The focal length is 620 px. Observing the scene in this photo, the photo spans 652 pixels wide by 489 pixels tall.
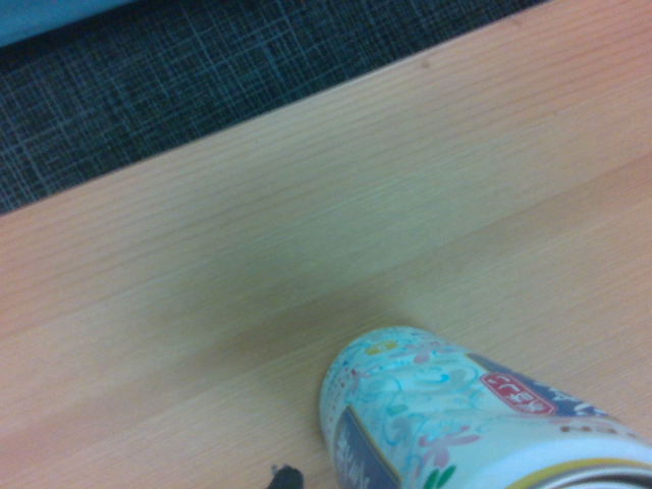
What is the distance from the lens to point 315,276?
8.90 inches

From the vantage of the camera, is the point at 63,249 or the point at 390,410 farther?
the point at 63,249

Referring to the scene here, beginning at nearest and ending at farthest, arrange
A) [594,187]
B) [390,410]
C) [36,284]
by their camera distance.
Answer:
[390,410]
[36,284]
[594,187]

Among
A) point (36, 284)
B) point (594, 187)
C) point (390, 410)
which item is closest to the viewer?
point (390, 410)

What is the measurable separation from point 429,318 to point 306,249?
2.10 inches

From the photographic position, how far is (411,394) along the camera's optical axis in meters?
0.161

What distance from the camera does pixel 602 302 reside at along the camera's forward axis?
24.1 cm

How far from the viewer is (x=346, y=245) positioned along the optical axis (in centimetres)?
22.8

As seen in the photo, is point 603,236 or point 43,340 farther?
point 603,236

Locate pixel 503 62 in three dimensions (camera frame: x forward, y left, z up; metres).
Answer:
(0.236, -0.067, 0.067)

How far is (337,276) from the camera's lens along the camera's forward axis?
0.227 metres

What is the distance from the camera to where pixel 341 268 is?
227 millimetres

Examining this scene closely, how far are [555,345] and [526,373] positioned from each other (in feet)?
0.052

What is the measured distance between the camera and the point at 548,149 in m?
0.239

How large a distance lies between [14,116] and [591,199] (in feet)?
2.173

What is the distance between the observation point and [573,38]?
240mm

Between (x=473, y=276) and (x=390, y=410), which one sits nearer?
(x=390, y=410)

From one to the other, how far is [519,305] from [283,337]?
0.297 ft

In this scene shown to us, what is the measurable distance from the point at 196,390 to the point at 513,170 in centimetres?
14.3

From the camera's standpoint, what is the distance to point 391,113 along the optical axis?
0.754ft

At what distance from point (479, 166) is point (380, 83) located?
0.049 metres

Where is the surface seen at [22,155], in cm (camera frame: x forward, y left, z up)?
(70.7, 34.5, 9.5)

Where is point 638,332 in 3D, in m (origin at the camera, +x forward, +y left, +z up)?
(0.243, -0.121, -0.037)
